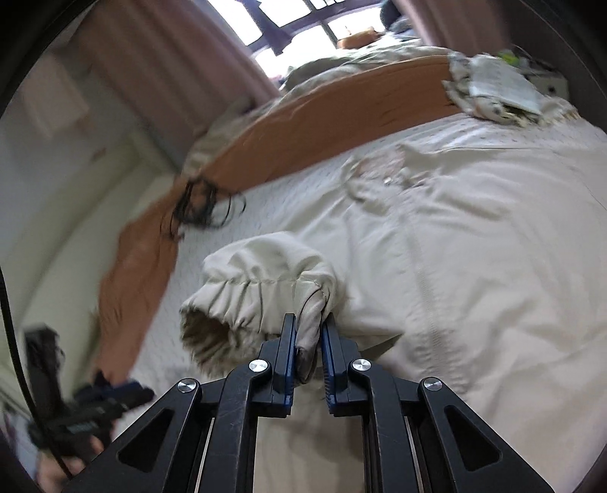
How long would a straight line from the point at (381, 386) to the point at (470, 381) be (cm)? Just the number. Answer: 14
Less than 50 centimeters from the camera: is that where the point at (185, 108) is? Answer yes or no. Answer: no
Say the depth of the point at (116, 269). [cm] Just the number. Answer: 76
